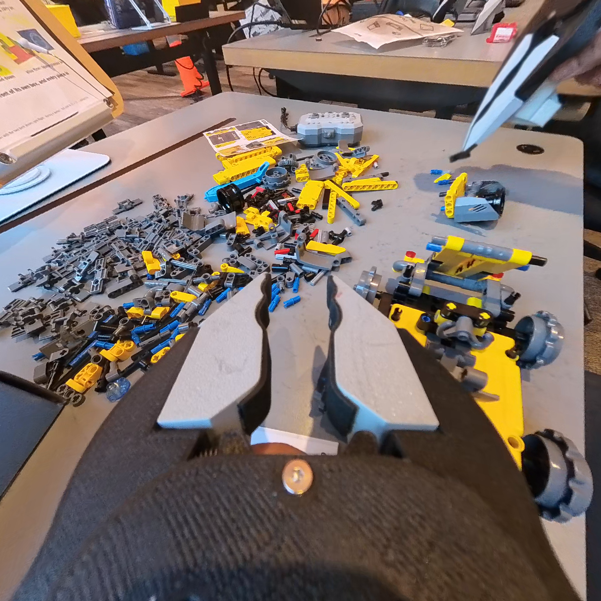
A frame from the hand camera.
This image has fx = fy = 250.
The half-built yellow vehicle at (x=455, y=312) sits 13.7 centimeters from the camera.
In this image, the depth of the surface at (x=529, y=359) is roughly 16.3 centimeters.
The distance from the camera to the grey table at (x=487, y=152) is 37.7 centimeters.
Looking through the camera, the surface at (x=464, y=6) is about 56.7 centimeters away.
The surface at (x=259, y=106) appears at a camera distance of 57.1 centimeters.
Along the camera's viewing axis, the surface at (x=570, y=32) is 20.5 centimeters out.
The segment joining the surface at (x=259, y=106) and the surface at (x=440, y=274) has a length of 59.7 centimeters.
